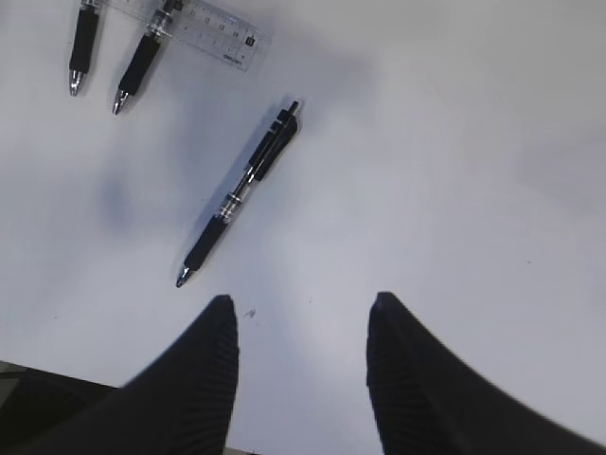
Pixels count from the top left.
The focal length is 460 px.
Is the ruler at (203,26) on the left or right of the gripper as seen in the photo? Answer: left
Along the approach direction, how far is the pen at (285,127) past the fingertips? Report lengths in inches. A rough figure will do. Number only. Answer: 8
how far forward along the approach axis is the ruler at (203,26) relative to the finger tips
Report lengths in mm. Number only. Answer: 226
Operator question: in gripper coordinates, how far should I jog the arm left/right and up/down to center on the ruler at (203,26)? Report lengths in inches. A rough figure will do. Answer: left by 2 / up by 2
